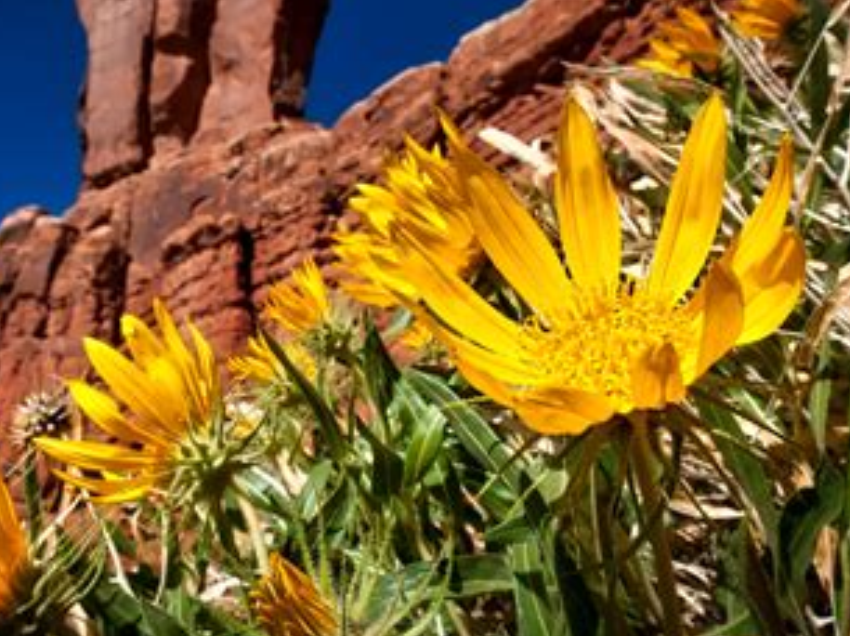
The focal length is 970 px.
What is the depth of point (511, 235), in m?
0.201
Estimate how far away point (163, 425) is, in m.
0.268
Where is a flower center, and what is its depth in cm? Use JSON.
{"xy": [606, 341], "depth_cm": 18.8}
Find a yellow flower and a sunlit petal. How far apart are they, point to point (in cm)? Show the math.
Yellow flower: pixel (592, 297), depth ~ 20.0 cm
Sunlit petal: pixel (692, 205), depth ~ 18.4 cm
Difference in the image plane ~ 2.4 cm
Depth difference = 20.0 - 18.4 = 1.6 cm
Distance = sqrt(difference in the image plane**2 + depth difference**2) = sqrt(2.4**2 + 1.6**2) = 2.9 cm
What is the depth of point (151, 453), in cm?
26.7
